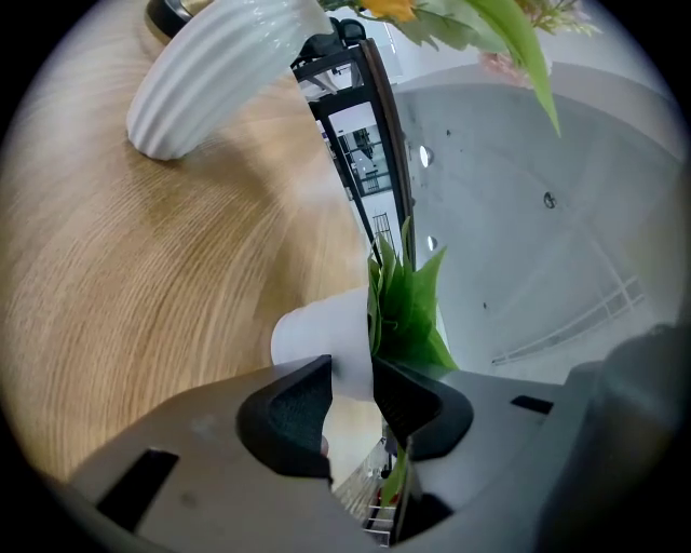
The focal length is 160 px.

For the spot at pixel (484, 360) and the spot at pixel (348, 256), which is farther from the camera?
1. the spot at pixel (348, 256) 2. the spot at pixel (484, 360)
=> 2. the spot at pixel (484, 360)
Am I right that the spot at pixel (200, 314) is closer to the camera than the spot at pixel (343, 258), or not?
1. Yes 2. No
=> 1. Yes
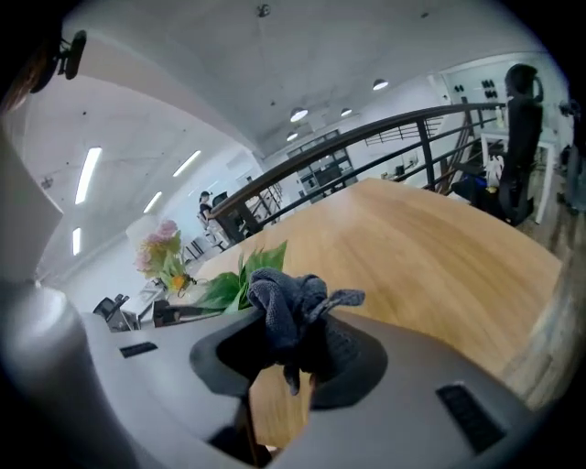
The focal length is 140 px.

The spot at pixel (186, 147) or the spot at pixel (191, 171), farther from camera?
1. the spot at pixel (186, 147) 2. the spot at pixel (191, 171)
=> 2. the spot at pixel (191, 171)
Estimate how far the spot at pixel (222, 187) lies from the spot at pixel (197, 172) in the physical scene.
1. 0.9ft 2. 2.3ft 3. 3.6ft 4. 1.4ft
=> 3. 3.6ft
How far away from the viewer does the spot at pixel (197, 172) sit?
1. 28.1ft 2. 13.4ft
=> 2. 13.4ft
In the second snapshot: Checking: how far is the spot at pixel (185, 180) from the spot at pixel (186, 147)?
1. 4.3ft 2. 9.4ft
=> 1. 4.3ft
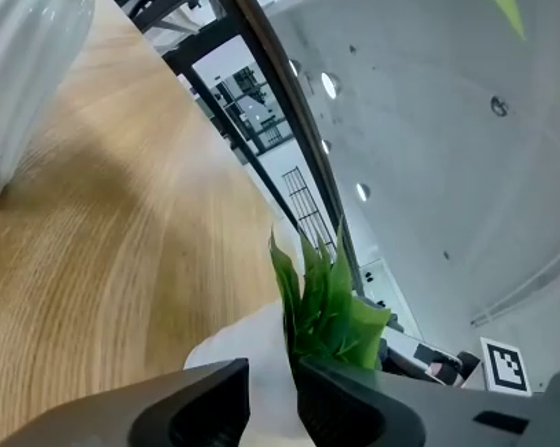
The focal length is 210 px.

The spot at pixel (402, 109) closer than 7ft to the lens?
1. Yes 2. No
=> 2. No
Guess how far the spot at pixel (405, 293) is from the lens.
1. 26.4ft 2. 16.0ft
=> 2. 16.0ft
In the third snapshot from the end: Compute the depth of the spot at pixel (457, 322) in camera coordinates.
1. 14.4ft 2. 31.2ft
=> 1. 14.4ft
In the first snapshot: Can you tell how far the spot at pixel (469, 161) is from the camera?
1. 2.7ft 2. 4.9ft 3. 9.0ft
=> 3. 9.0ft
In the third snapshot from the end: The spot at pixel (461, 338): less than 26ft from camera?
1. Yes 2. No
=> 1. Yes
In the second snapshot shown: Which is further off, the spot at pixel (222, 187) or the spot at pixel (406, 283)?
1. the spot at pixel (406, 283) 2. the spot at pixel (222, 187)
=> 2. the spot at pixel (222, 187)
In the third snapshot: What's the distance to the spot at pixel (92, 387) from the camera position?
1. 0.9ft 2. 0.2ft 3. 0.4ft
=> 2. 0.2ft
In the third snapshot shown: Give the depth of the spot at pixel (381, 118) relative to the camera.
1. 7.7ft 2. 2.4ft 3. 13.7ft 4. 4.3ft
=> 3. 13.7ft
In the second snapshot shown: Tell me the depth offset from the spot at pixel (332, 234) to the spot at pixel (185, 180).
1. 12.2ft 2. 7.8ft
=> 1. 12.2ft
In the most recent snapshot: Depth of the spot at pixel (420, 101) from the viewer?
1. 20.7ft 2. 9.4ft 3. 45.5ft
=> 2. 9.4ft
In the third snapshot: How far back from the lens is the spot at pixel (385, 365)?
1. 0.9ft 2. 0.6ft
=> 2. 0.6ft
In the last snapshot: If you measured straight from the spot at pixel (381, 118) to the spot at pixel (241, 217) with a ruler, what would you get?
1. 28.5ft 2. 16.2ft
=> 2. 16.2ft
